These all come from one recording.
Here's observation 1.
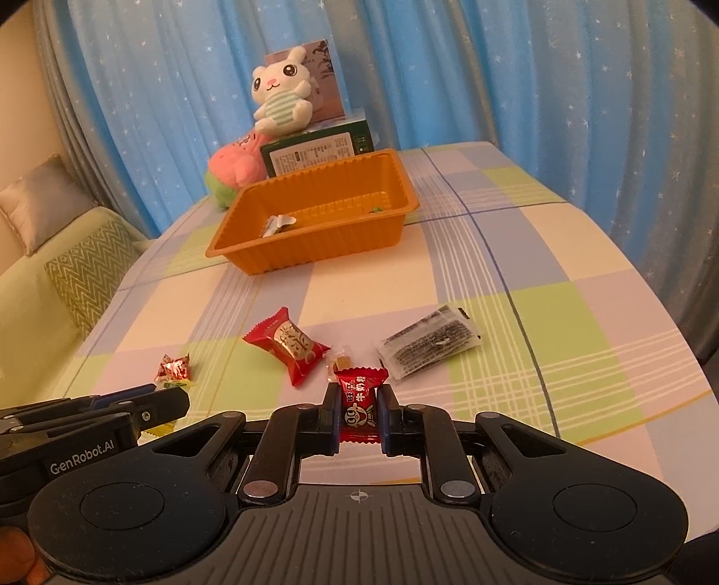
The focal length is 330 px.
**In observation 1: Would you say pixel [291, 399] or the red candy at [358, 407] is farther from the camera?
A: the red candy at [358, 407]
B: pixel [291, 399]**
B

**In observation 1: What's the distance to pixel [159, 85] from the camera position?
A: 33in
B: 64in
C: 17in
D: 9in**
A

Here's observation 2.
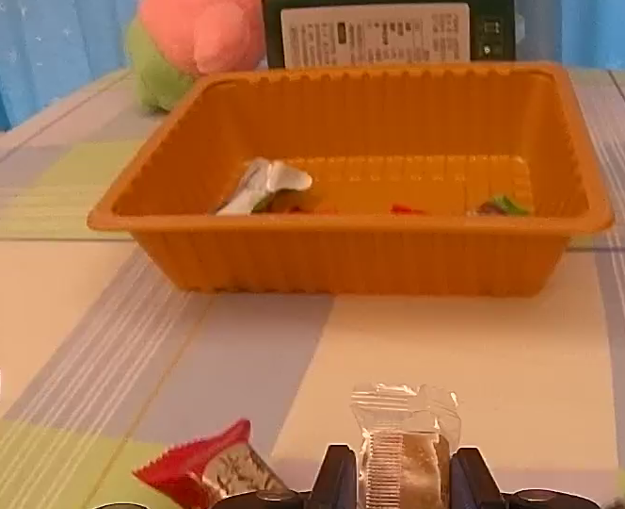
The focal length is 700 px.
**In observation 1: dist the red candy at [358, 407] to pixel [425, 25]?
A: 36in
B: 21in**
A

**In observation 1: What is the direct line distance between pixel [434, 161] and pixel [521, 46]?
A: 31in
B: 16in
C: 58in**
B

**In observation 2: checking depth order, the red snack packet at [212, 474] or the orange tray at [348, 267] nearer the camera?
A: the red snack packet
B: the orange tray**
A

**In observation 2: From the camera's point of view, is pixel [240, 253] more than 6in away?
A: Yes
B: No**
A

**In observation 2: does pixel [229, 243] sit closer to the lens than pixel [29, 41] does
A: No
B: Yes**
B

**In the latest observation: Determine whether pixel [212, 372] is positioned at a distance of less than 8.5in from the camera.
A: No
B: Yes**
A

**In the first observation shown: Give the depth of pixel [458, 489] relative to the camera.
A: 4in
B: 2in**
B

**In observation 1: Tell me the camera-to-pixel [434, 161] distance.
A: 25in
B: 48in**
A

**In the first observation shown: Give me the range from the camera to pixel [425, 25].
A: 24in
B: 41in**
A

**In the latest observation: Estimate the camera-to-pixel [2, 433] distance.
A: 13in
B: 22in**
A

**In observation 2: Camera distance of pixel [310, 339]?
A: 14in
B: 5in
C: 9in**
A

